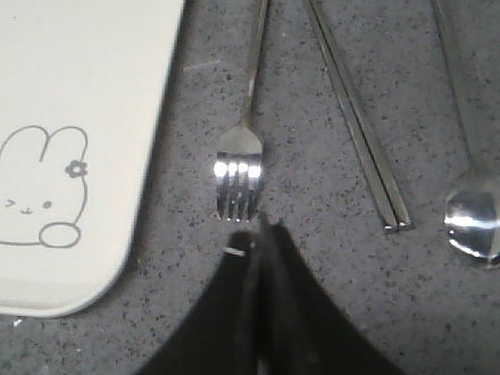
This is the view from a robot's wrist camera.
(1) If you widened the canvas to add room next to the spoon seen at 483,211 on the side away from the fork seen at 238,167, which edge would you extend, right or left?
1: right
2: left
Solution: 1
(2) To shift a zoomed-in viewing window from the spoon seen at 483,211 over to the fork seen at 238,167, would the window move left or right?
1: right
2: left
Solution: 2
